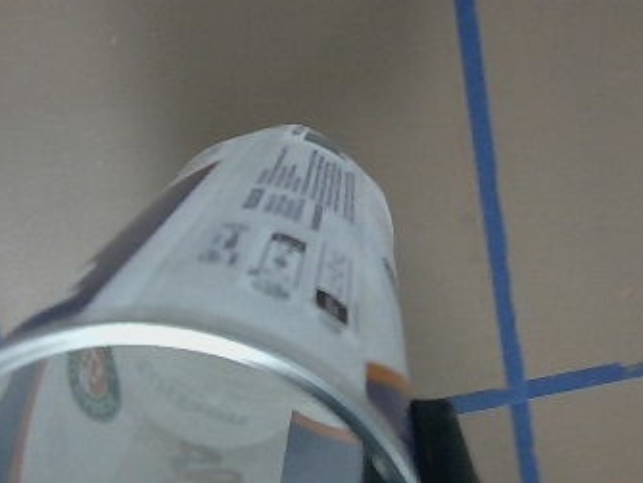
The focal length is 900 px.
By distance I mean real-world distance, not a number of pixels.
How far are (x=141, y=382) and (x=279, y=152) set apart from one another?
75 millimetres

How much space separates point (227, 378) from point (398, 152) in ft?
0.68

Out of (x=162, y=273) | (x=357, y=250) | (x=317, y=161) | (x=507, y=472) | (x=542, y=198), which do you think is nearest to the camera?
(x=162, y=273)

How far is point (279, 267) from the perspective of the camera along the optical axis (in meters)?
0.18

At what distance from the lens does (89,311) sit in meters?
0.15

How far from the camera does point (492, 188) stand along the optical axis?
16.54 inches

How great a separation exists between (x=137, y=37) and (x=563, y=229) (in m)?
0.21

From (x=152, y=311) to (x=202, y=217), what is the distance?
1.91 inches

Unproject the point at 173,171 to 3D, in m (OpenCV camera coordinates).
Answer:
(-0.066, -0.031, 0.404)

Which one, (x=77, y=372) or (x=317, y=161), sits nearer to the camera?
(x=77, y=372)

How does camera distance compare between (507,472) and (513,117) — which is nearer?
(513,117)

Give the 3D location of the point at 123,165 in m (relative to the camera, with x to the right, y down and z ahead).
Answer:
(-0.088, -0.034, 0.402)

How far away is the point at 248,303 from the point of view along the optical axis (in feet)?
0.52

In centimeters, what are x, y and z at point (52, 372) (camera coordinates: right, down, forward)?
(-6.4, 3.1, 21.7)

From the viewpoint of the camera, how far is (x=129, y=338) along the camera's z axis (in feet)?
0.47

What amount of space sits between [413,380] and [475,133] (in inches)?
4.83

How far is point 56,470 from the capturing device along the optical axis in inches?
8.06

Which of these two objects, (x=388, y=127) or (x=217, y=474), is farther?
(x=388, y=127)

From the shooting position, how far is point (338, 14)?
397 mm

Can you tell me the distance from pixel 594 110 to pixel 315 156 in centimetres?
20.6

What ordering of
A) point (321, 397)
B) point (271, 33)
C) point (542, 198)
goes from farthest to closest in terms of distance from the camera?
1. point (542, 198)
2. point (271, 33)
3. point (321, 397)

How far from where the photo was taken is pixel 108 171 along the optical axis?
0.40 m

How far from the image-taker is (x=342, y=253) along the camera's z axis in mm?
203
